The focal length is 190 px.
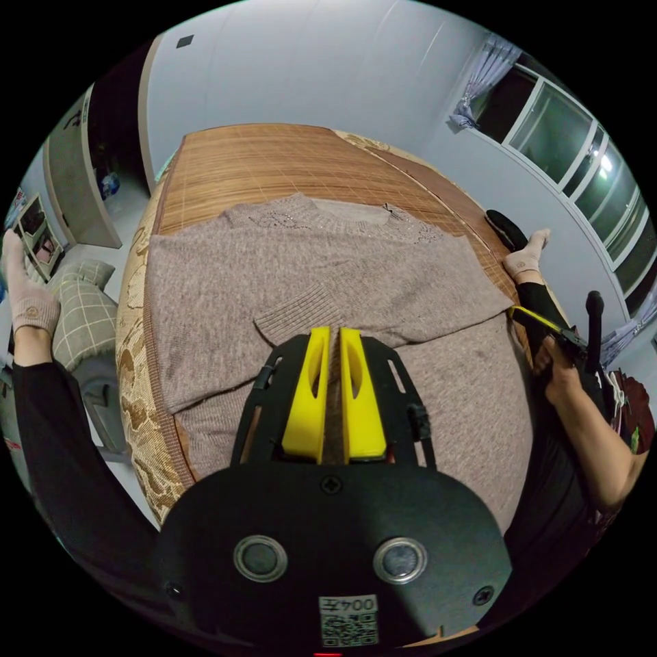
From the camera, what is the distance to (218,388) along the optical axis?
142 mm

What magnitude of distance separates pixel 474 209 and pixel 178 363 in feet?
4.493

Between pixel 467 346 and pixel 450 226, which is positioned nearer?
pixel 467 346

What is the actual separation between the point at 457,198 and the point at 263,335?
1186 millimetres

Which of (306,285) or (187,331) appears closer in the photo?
(187,331)

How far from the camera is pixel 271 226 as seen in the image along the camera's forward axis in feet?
0.828

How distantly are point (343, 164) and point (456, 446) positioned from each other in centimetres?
77.1

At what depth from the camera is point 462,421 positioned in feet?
0.661

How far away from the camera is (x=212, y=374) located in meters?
0.145

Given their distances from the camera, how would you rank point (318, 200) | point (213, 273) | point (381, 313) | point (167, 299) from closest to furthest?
point (167, 299) < point (213, 273) < point (381, 313) < point (318, 200)

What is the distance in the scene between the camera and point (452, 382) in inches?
8.78

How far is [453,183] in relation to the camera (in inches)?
41.14

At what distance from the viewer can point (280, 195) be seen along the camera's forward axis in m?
0.310

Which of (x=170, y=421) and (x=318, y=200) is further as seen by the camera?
(x=318, y=200)

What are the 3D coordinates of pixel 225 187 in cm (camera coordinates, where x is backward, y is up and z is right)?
(-28.8, 29.5, -21.3)

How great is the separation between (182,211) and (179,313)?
23.4 cm

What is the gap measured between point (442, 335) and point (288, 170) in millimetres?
514

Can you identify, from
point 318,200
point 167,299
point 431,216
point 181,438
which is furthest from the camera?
point 431,216

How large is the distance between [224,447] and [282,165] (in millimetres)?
607

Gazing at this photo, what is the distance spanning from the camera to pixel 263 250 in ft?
0.728

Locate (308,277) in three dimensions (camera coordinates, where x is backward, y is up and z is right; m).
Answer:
(-0.224, 0.068, -0.026)

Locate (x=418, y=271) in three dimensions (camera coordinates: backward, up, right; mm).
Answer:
(-293, 105, 145)

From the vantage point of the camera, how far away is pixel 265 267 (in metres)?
0.212
